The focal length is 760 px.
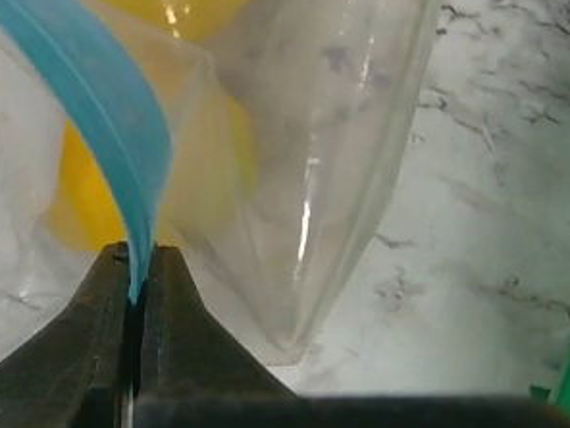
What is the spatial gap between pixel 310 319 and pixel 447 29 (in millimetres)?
111

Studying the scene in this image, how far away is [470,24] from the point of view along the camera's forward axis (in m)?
0.238

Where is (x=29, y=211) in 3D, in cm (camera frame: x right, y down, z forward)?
(-10.2, -0.1, 29.3)

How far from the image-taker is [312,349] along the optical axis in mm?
283

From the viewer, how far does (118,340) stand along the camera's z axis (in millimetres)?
94

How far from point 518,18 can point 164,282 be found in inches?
6.41

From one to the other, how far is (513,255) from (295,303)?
0.075m

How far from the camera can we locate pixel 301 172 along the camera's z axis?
264 mm

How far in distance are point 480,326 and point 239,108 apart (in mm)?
109

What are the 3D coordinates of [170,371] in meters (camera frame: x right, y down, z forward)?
(-0.013, 0.017, 0.084)

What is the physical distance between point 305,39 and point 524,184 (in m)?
0.083

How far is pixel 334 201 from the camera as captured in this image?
0.265 m

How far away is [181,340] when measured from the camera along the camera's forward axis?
0.307 ft

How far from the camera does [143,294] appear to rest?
0.369ft

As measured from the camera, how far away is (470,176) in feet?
0.826

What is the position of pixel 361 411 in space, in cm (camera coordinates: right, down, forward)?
(0.3, 0.9, 3.4)

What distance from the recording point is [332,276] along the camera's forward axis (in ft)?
0.896
